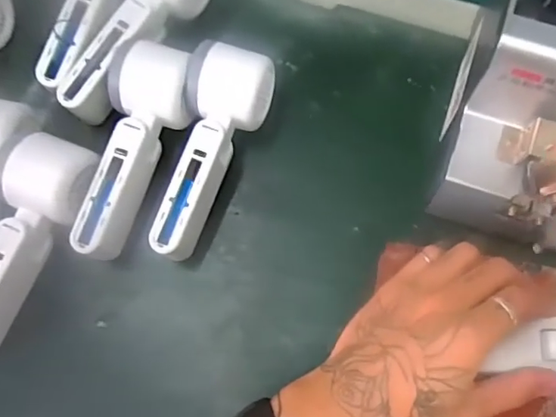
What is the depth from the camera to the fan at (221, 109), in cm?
38.0
